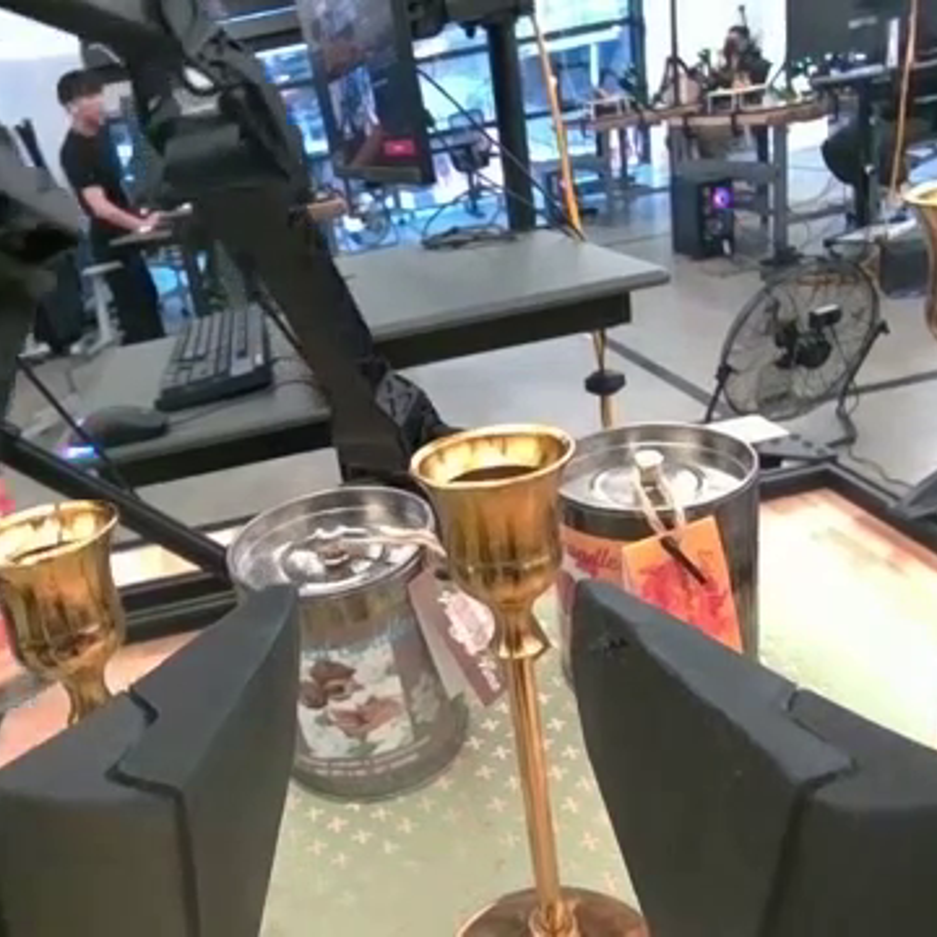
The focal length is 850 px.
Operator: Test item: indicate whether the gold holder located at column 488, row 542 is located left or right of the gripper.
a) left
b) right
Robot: b)
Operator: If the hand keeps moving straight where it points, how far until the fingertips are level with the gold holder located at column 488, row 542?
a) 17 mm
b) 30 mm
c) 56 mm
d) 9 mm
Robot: c)
